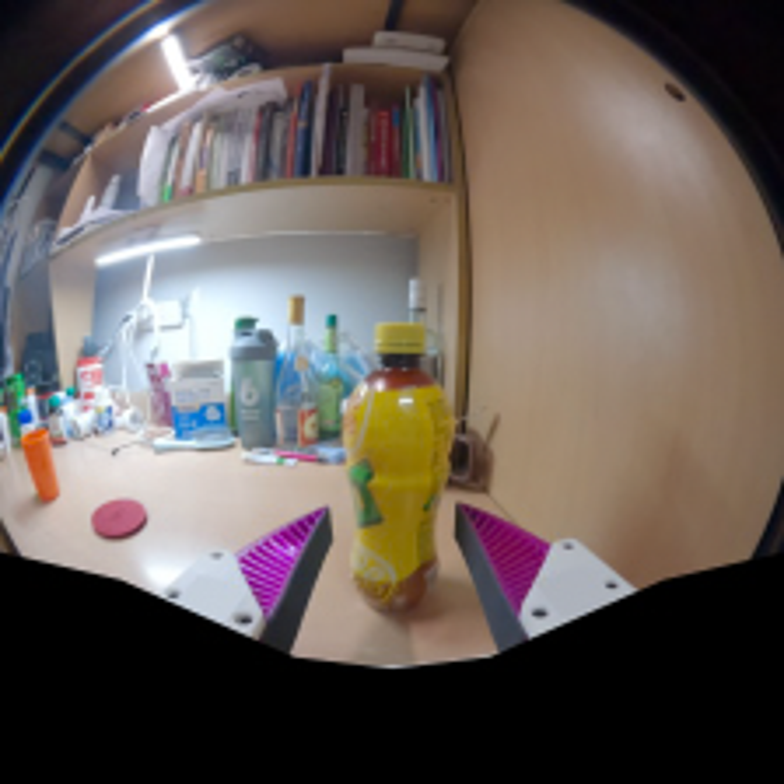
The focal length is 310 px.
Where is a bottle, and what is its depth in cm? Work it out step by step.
Position in the image: (397, 477)
Edges: (348, 467), (446, 467)
Apparent size = 446 - 348 = 98 px
Real size ≈ 5.7 cm
Distance from the camera = focal length × real size / apparent size = 310 × 5.7 / 98 = 18.0 cm
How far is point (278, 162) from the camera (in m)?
0.409
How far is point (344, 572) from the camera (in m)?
0.236
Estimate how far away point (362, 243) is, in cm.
78.8
